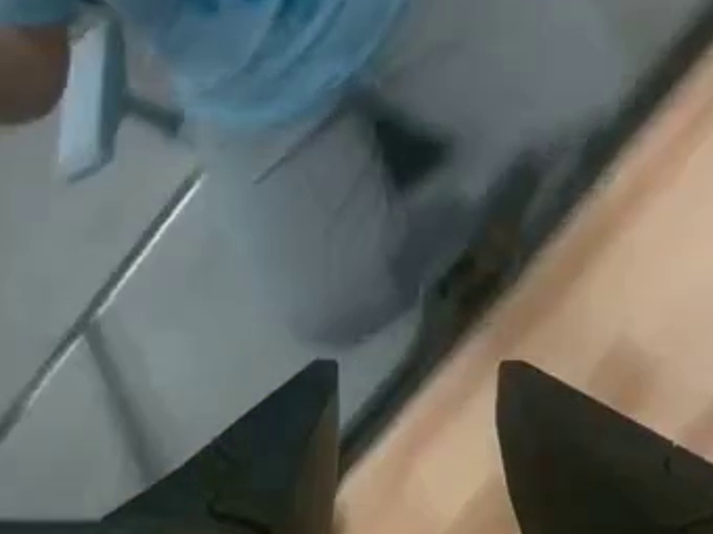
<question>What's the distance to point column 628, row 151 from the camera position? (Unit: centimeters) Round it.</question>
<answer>32 centimeters</answer>
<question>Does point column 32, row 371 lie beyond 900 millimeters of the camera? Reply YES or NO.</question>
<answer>YES</answer>
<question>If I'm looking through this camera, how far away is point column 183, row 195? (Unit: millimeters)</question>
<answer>2007 millimeters</answer>
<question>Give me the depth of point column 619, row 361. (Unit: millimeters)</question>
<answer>284 millimeters</answer>
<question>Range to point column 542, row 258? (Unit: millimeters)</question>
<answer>322 millimeters</answer>
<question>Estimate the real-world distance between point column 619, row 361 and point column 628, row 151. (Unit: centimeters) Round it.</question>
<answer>10 centimeters</answer>
